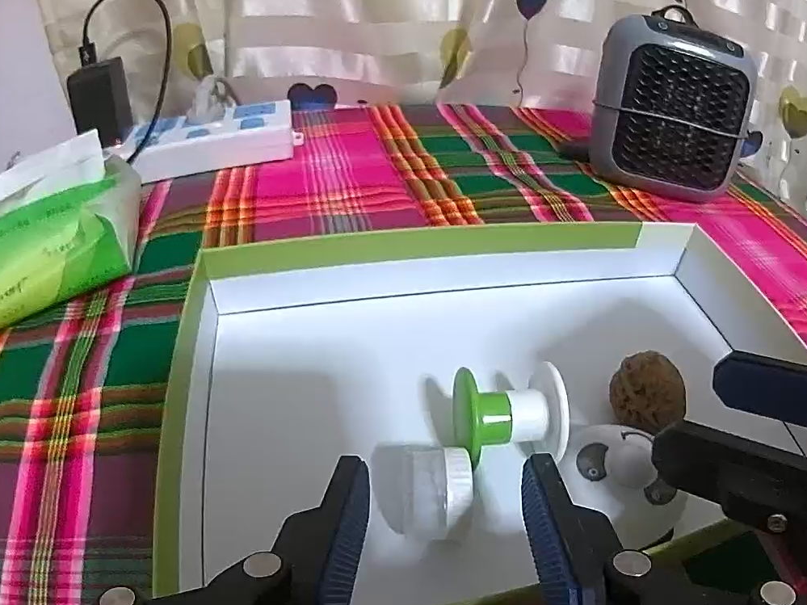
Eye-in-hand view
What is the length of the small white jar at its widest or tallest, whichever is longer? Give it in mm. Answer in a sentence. I'd guess 25 millimeters.
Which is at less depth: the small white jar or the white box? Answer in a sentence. The small white jar is nearer.
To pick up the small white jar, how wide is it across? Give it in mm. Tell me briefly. Maybe 16 millimeters.
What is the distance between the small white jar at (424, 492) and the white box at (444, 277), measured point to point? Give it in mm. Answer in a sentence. The distance is about 114 millimeters.
